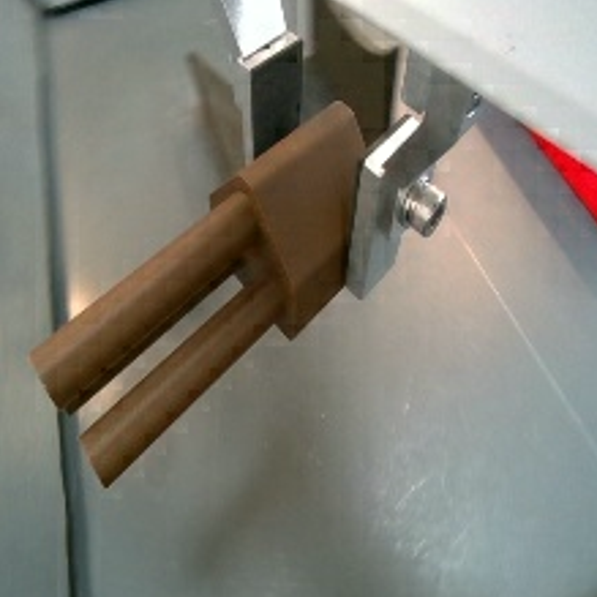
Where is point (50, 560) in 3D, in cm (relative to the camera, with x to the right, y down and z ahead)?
(-11.0, 8.7, 18.4)

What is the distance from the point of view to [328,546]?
0.196 metres

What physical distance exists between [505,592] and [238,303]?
0.156 meters

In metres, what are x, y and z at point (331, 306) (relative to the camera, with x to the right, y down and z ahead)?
(0.019, 0.004, 0.255)

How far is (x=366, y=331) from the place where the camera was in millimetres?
246

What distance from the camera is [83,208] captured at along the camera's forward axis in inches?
11.81

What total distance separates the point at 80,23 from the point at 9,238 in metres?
0.239

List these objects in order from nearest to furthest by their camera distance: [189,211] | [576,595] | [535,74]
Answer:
[535,74]
[576,595]
[189,211]

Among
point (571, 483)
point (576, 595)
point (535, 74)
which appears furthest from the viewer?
point (571, 483)

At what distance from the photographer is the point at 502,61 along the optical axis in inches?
2.58

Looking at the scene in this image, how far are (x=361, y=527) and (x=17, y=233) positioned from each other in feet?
0.791

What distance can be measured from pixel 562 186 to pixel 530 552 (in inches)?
7.39

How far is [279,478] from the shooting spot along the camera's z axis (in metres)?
0.211

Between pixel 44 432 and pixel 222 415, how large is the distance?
8.9 cm

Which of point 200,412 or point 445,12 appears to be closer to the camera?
point 445,12

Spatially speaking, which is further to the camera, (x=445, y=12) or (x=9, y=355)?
(x=9, y=355)

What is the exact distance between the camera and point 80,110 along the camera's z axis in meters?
0.351

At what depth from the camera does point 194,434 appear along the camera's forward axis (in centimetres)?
22.3

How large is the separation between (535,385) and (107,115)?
0.340m

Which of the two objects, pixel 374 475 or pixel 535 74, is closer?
pixel 535 74

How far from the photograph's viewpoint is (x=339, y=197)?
0.131m

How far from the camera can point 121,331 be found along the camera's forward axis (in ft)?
0.334

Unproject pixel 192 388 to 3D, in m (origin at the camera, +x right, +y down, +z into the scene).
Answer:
(-0.028, 0.018, 0.113)
